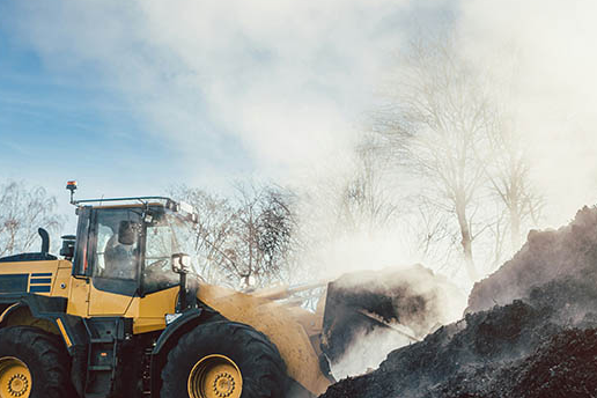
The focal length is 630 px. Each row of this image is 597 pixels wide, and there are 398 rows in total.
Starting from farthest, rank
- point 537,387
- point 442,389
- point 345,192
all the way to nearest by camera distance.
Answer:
1. point 345,192
2. point 442,389
3. point 537,387

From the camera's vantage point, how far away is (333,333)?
830 cm

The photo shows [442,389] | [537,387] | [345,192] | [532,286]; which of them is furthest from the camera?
[345,192]

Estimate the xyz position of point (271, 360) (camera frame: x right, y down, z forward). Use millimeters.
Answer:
(-277, 1713, 6791)

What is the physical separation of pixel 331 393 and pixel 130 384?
2912mm

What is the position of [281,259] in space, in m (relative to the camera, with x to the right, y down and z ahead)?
(-0.59, 2.30, 24.08)

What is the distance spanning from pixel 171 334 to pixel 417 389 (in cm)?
309

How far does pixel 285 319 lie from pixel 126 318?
200 cm

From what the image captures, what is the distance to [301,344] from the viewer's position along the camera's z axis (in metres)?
7.53

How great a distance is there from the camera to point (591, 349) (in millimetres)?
4106

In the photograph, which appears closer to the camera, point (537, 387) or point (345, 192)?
point (537, 387)

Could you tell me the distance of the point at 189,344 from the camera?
708 cm

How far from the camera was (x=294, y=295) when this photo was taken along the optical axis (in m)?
9.25

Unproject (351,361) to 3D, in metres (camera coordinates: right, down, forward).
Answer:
(0.70, 2.13, 8.30)

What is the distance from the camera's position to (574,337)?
4.27 meters

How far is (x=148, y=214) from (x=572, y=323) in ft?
17.3

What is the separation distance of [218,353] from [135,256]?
198 centimetres

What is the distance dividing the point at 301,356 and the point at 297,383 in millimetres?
409

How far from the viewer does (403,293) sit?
8.79m

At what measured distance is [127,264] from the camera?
8.28 m

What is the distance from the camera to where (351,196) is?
23013mm

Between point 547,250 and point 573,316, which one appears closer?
point 573,316
